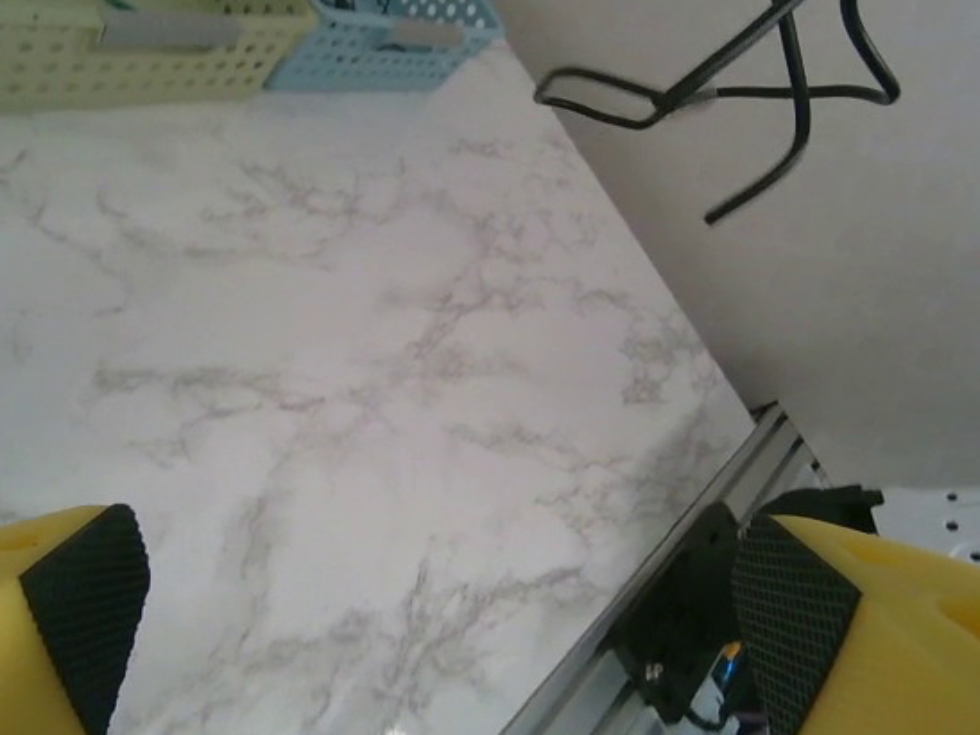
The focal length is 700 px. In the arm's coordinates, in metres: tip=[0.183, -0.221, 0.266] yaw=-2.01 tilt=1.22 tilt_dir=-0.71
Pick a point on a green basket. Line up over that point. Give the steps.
Green basket: at (4, 38)
Where the gripper would land: (52, 719)
Gap right in the picture: about -0.115 m
Gap up in the picture: about 0.262 m
Picture right, in the arm's axes = (cos(yaw), sin(yaw)) = (cos(-2.01), sin(-2.01)) = (-0.425, -0.905)
Picture up, in the arm's axes = (-sin(yaw), cos(yaw)) = (0.905, -0.425)
Move = gap right * picture right + gap up * picture up = -0.115 * (-0.425, -0.905) + 0.262 * (0.905, -0.425) = (0.286, -0.007) m
Target = tip + move = (0.183, -0.221) + (0.286, -0.007) = (0.469, -0.228) m
Distance to move = sqrt(0.286^2 + (-0.007)^2) = 0.286 m
Lined up before moving (within 0.02 m)? 0.286 >= 0.02, so no
